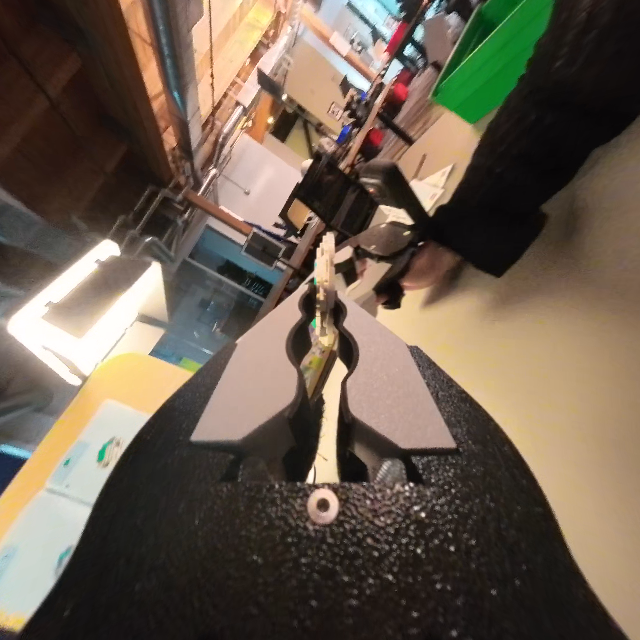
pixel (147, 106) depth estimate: 3066 mm
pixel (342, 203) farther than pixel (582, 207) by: 2017 mm
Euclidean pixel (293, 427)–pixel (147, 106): 4346 mm
